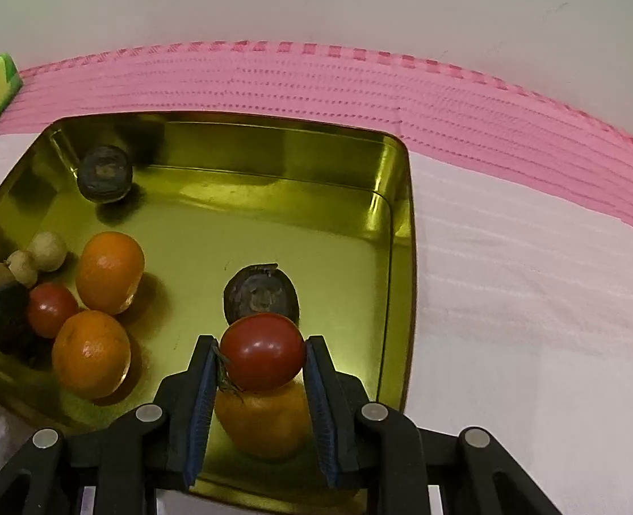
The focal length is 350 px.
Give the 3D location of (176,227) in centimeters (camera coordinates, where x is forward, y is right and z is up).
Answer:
(19.6, -8.3, 1.8)

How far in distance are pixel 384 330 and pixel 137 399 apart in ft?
0.414

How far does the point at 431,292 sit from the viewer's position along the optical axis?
0.184 m

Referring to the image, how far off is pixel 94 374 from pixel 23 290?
0.055m

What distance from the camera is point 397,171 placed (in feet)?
0.584

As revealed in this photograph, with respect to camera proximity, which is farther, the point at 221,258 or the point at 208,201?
the point at 208,201

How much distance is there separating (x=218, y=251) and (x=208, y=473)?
11.7 centimetres

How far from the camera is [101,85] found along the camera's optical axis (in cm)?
28.6

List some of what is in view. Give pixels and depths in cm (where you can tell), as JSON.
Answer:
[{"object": "small orange", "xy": [261, 425], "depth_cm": 11.7}, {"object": "gold metal tray", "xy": [398, 223]}, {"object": "red tomato", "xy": [261, 351], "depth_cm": 10.6}]

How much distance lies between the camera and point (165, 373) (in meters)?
0.151

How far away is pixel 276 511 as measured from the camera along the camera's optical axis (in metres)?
0.085

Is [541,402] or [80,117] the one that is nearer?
[541,402]

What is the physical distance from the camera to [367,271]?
18.8 cm

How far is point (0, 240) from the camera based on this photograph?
152mm

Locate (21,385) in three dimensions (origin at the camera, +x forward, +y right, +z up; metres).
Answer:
(0.135, -0.162, -0.074)

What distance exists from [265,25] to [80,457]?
15.11 inches

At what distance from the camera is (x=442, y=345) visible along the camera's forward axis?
0.552 ft

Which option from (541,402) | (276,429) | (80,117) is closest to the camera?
(276,429)
